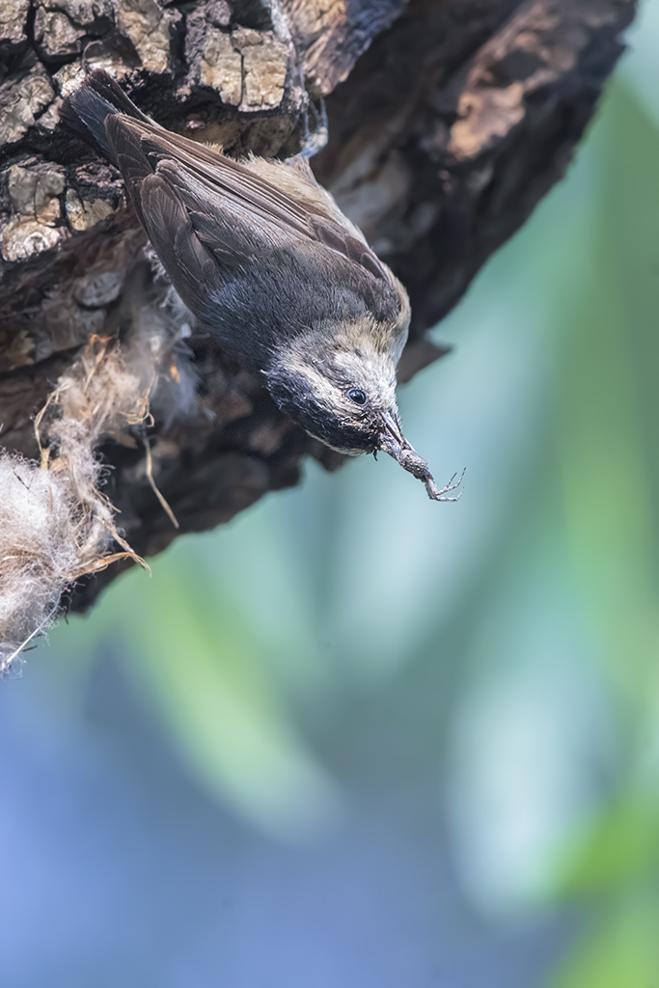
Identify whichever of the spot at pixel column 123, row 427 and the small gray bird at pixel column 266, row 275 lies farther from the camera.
spot at pixel column 123, row 427
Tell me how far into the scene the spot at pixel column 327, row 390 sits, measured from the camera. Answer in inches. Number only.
7.9
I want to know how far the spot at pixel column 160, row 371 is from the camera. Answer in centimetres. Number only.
25.7
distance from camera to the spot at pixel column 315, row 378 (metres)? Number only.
0.201
